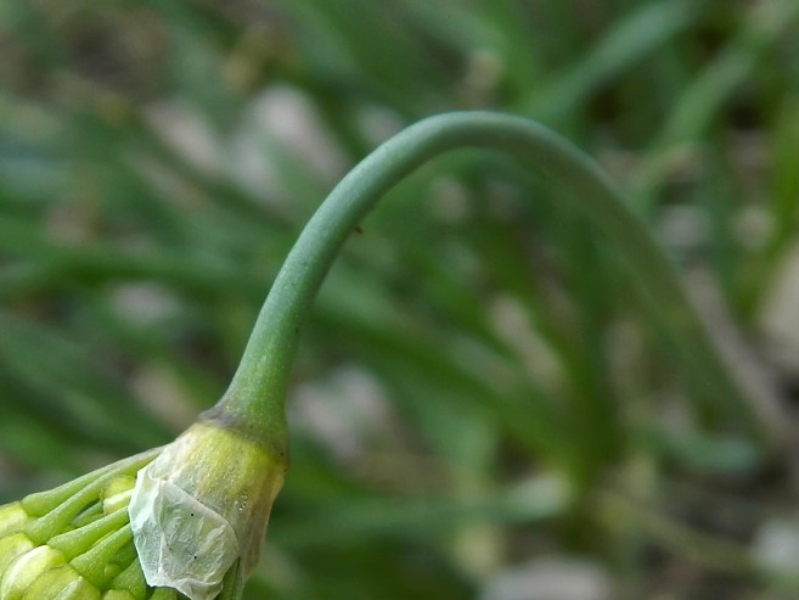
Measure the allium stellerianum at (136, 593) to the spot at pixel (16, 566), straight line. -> about 0.7 cm
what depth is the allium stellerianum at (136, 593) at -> about 9.2 cm
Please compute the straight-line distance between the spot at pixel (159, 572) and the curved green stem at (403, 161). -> about 2.5 cm
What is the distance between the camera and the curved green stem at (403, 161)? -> about 9.2 cm
